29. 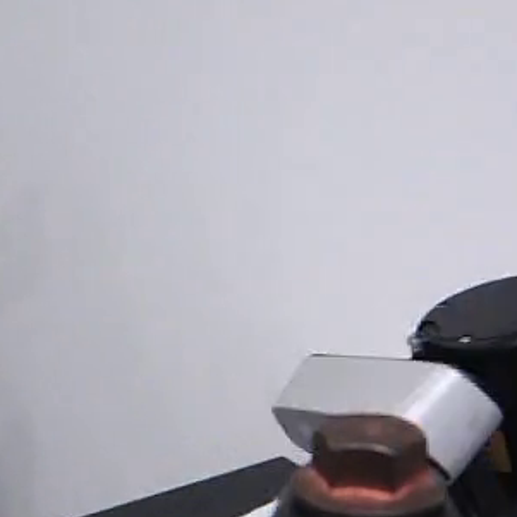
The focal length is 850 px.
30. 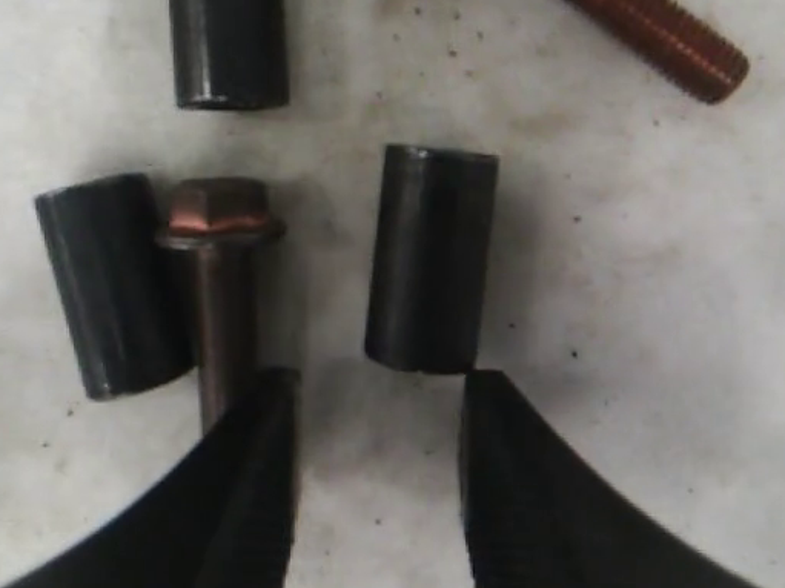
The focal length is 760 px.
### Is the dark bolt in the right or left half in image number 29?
right

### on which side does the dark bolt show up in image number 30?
left

